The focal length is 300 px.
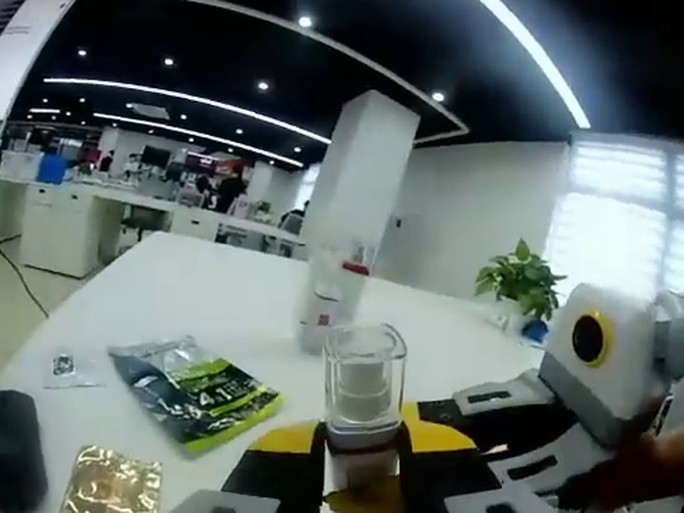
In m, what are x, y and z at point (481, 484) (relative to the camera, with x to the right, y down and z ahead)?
(0.037, 0.060, 0.055)

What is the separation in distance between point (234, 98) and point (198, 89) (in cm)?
65.6

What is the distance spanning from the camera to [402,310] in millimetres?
841

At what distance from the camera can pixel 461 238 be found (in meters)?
2.973

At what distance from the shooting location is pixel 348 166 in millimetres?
2890

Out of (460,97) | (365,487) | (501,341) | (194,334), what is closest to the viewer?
(365,487)

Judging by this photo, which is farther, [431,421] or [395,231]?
[395,231]

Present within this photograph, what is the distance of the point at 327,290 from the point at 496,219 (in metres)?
2.790

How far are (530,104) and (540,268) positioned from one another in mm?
2156

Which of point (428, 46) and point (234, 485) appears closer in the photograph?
point (234, 485)

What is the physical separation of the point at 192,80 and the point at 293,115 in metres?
1.762

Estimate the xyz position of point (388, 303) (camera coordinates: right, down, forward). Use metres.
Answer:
(0.140, 0.140, 0.874)

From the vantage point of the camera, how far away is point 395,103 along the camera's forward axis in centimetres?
297.1

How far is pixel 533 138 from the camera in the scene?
8.429ft

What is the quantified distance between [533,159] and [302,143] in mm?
3911

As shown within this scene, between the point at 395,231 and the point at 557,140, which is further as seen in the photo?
the point at 395,231

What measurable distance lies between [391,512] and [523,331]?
44.70 inches

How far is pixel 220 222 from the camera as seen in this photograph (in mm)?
2387

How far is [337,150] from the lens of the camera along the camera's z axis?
10.357 feet

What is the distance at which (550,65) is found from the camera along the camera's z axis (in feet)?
4.388

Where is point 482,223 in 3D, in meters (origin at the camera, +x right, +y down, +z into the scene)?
(1.432, -0.362, 2.796)

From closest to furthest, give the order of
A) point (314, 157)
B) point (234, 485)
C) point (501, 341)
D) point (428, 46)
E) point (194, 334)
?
1. point (234, 485)
2. point (194, 334)
3. point (501, 341)
4. point (428, 46)
5. point (314, 157)

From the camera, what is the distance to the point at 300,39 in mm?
2472
